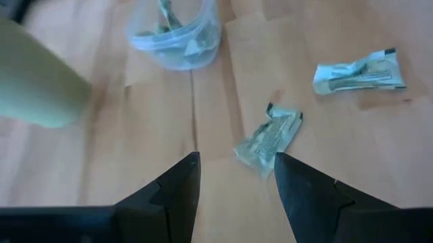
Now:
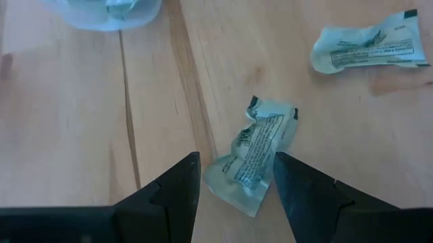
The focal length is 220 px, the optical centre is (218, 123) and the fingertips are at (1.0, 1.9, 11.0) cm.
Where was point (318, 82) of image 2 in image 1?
[319, 100]
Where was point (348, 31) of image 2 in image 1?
[337, 65]
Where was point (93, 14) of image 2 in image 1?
[175, 60]
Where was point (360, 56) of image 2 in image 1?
[350, 82]
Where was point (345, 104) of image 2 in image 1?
[338, 115]
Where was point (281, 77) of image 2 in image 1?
[293, 95]
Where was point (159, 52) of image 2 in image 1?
[214, 83]
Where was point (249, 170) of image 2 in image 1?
[264, 148]
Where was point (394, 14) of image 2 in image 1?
[375, 52]
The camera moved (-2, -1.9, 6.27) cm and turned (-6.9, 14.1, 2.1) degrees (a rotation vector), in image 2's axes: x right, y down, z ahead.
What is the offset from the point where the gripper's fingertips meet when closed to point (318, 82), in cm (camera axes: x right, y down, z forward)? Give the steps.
Same point in image 1: (319, 100)
Lens distortion: small
Corrected for the turn = (319, 100) rotated by (6.9, -14.1, -2.1) degrees = (259, 73)
Parallax in x = 259 − 318 = -59 px
Pixels from centre = 259 − 218 = 41 px
Depth = (focal length × move right − pixels from centre × move ahead) / parallax = (220 × (-2) − 41 × 6.27) / (-59) = (-440 − 257.07) / (-59) = -697.07 / (-59) = 11.8 cm
Right of the camera = (x − centre x) × depth / focal length = (318 − 218) × 11.8 / 220 = 5.4 cm
Down from the camera = (y − centre y) × depth / focal length = (82 − 123) × 11.8 / 220 = -2.2 cm
Offset = (right, down, depth) − fingertips = (5.4, -2.2, 11.8) − (1.0, 1.9, 11.0) = (4.4, -4.1, 0.8) cm
Between the fingers? no
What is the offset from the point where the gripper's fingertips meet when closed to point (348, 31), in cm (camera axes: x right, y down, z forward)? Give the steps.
Same point in image 1: (337, 65)
Lens distortion: small
Corrected for the turn = (337, 65) rotated by (6.9, -14.1, -2.1) degrees = (275, 39)
Parallax in x = 275 − 348 = -73 px
Pixels from centre = 275 − 218 = 57 px
Depth = (focal length × move right − pixels from centre × move ahead) / parallax = (220 × (-2) − 57 × 6.27) / (-73) = (-440 − 357.39) / (-73) = -797.39 / (-73) = 10.9 cm
Right of the camera = (x − centre x) × depth / focal length = (348 − 218) × 10.9 / 220 = 6.4 cm
Down from the camera = (y − centre y) × depth / focal length = (31 − 123) × 10.9 / 220 = -4.6 cm
Offset = (right, down, depth) − fingertips = (6.4, -4.6, 10.9) − (1.0, 1.9, 11.0) = (5.4, -6.5, -0.1) cm
Between the fingers? no
